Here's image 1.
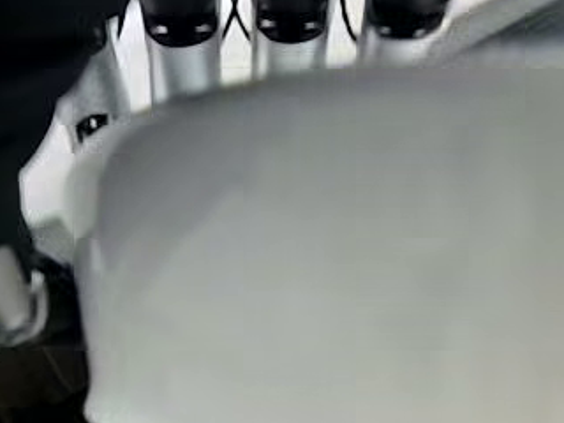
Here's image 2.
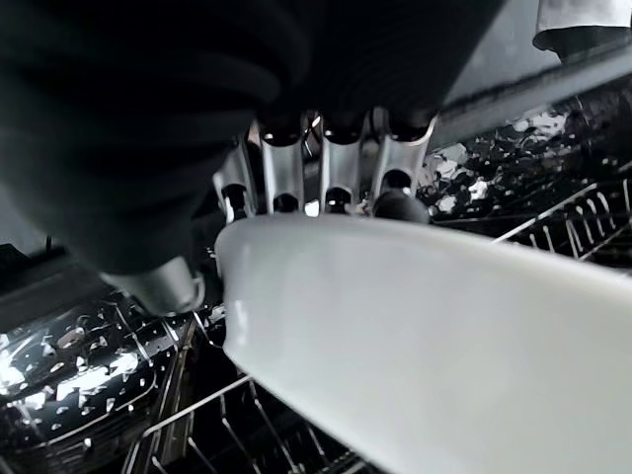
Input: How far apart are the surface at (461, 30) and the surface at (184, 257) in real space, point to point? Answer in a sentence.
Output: The distance separating the surface at (461, 30) and the surface at (184, 257) is roughly 82 millimetres.
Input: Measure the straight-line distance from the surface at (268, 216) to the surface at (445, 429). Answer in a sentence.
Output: The straight-line distance between the surface at (268, 216) and the surface at (445, 429) is 78 millimetres.
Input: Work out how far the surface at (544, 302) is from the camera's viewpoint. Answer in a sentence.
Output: The range from the camera to the surface at (544, 302) is 66 millimetres.
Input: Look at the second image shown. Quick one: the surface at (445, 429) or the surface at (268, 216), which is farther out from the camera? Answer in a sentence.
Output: Comparing the surface at (445, 429) and the surface at (268, 216), the more distant object is the surface at (268, 216).
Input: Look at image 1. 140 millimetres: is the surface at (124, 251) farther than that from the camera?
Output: no
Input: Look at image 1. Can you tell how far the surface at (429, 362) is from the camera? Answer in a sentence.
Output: The camera is separated from the surface at (429, 362) by 86 millimetres.
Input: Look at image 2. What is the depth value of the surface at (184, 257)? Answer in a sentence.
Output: The camera depth at the surface at (184, 257) is 86 millimetres.
